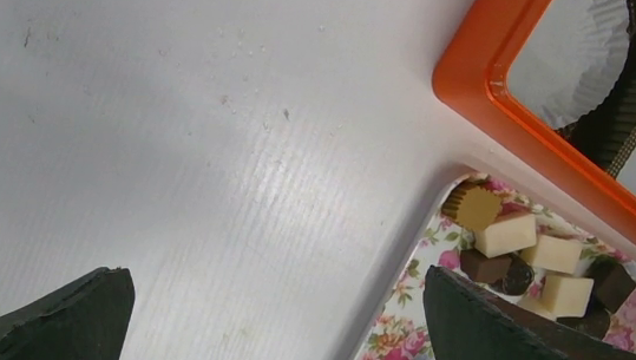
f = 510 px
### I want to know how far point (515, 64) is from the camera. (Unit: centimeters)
31.6 centimeters

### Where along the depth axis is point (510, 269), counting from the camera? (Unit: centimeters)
32.8 centimeters

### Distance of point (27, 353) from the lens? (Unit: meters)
0.085 meters

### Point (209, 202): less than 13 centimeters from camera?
no

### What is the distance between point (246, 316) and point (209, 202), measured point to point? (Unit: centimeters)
7.3 centimeters

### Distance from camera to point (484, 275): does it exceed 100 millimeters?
yes

